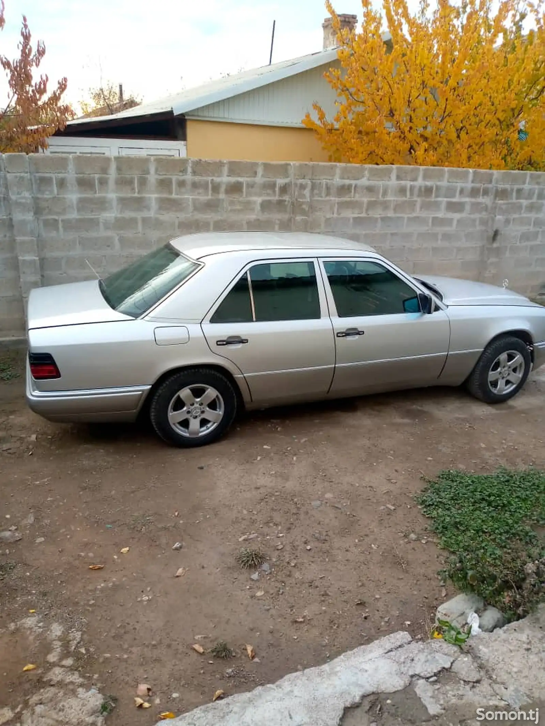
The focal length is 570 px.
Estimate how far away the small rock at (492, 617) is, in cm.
290.6
